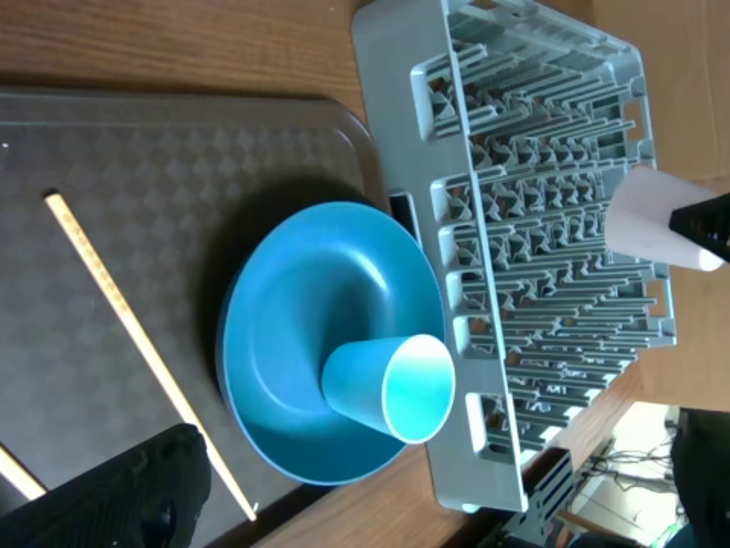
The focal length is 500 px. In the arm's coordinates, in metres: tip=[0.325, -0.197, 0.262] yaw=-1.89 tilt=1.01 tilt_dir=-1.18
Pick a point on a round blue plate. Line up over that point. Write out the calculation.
Round blue plate: pixel (335, 286)
Where the gripper would land: (59, 373)
Error right in the picture ≈ 0.179 m
Error up in the picture ≈ 0.062 m
Picture right, in the arm's axes = (cos(yaw), sin(yaw)) = (cos(-1.89), sin(-1.89)) = (-0.314, -0.949)
Picture up, in the arm's axes = (-sin(yaw), cos(yaw)) = (0.949, -0.314)
Move = error right × picture right + error up × picture up = 0.179 × (-0.314, -0.949) + 0.062 × (0.949, -0.314) = (0.003, -0.189) m
New position = tip + move = (0.325, -0.197) + (0.003, -0.189) = (0.328, -0.386) m
Distance to move = √(0.003² + (-0.189)²) = 0.189 m
Lined up before the move (within 0.02 m)? 0.189 ≥ 0.02, so no
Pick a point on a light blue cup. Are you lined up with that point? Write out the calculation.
Light blue cup: pixel (402, 379)
Where the gripper would land: (59, 373)
Error right in the picture ≈ 0.212 m
Error up in the picture ≈ -0.011 m
Picture right, in the arm's axes = (cos(yaw), sin(yaw)) = (cos(-1.89), sin(-1.89)) = (-0.314, -0.949)
Picture up, in the arm's axes = (-sin(yaw), cos(yaw)) = (0.949, -0.314)
Move = error right × picture right + error up × picture up = 0.212 × (-0.314, -0.949) + (-0.011) × (0.949, -0.314) = (-0.077, -0.198) m
New position = tip + move = (0.325, -0.197) + (-0.077, -0.198) = (0.248, -0.395) m
Distance to move = √((-0.077)² + (-0.198)²) = 0.212 m
Lined up (within 0.02 m)? 0.212 ≥ 0.02, so no
